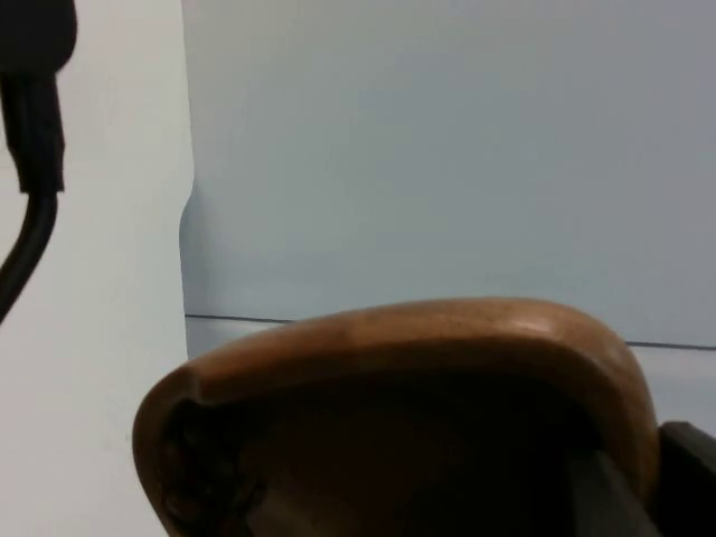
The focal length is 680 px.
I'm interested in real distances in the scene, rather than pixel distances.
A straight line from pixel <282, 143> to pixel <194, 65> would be 11.2 cm long.
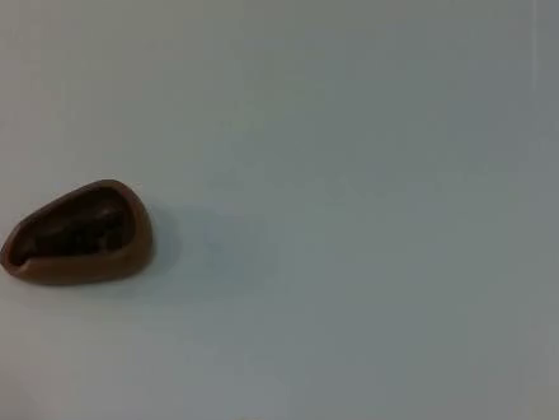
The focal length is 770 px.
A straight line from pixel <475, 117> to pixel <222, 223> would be 21.4 cm long.
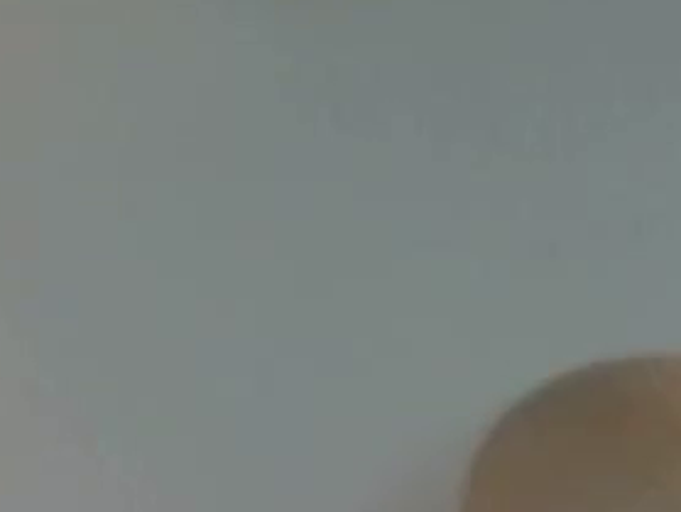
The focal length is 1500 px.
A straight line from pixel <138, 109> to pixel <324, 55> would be 9.2 cm long.
